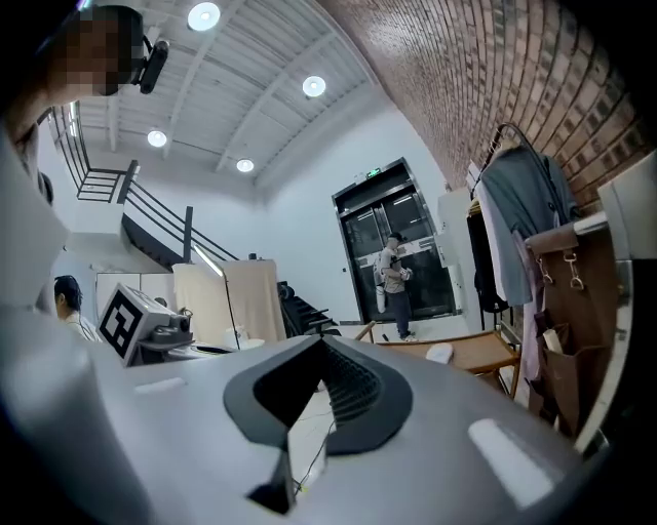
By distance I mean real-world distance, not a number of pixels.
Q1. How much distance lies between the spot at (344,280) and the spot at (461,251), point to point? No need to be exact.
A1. 2.5 m.

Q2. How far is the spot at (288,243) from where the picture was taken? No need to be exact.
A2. 4.7 m.

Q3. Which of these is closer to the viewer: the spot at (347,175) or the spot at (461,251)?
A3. The spot at (461,251).

